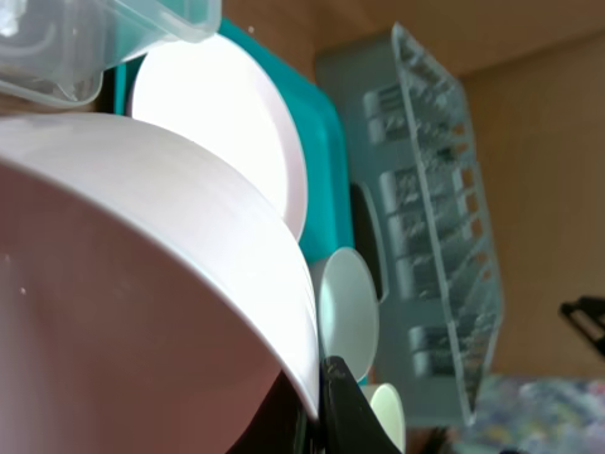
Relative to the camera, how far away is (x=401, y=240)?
0.484 meters

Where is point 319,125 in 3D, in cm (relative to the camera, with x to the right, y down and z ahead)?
(2.0, -11.8, 47.8)

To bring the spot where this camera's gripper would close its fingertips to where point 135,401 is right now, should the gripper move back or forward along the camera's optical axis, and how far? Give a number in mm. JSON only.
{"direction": "forward", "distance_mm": 44}

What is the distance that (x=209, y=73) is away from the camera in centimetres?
31.0

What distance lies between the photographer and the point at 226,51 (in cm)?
31.6

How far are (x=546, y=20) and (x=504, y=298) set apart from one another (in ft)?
2.041

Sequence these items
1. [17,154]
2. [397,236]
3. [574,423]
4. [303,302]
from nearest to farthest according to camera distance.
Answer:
1. [17,154]
2. [303,302]
3. [397,236]
4. [574,423]

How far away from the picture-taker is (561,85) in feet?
3.098

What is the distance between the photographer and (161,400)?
13.9cm

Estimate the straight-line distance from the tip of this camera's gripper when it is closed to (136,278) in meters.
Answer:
0.073

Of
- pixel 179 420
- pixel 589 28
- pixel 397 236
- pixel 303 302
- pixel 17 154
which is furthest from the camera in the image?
pixel 589 28

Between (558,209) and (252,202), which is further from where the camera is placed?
(558,209)

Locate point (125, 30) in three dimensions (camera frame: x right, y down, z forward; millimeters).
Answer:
(-73, -81, 171)

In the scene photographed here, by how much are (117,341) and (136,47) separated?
0.423ft

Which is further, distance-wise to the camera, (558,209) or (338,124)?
(558,209)

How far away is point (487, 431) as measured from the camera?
3.250ft

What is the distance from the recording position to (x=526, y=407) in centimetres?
95.6

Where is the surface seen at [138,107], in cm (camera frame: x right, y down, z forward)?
(-9.7, -7.1, 24.5)

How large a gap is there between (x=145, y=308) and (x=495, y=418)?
1.090 metres

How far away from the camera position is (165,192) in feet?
0.251

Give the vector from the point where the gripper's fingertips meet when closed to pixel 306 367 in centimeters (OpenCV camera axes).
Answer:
(-0.1, -0.9, -2.2)

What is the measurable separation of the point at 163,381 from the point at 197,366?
13 mm

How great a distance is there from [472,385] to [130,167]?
586 mm

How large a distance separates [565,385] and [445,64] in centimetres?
79.9

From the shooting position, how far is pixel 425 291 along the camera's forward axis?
478mm

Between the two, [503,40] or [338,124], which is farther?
[503,40]

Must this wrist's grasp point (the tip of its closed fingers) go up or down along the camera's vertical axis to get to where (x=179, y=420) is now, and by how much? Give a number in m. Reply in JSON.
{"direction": "down", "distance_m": 0.030}
